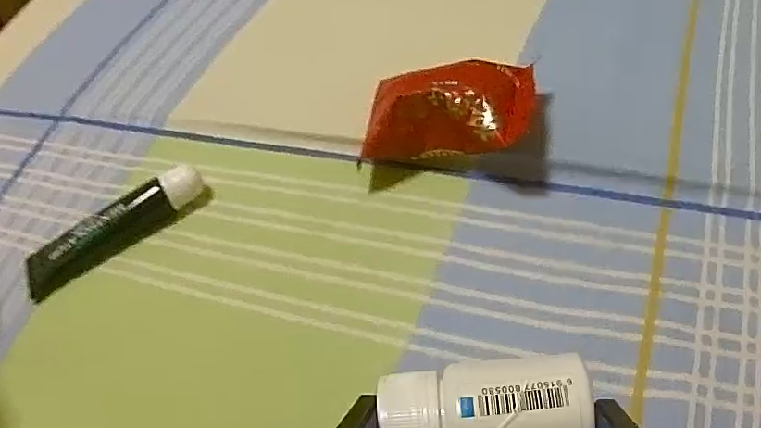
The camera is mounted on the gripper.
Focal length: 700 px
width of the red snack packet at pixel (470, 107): 3.3 cm
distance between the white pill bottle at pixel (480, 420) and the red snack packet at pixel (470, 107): 13.3 cm
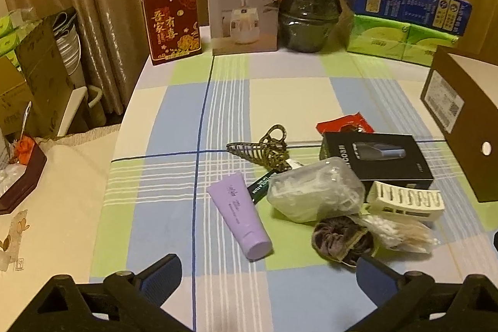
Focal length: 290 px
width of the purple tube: 3.3 cm
